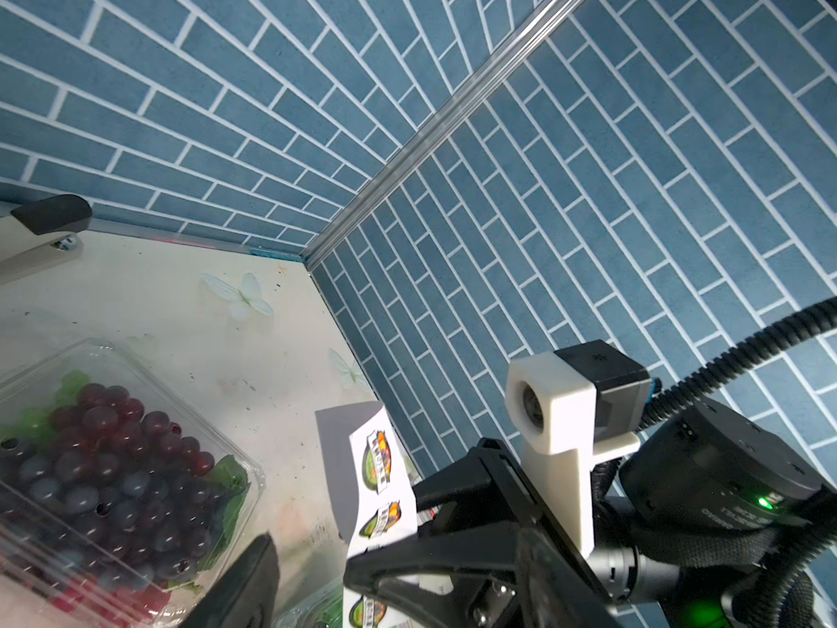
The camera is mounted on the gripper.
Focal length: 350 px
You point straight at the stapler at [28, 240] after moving 32.5 centimeters to the left and 1.9 centimeters up.
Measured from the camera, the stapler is 31.2 centimeters away.
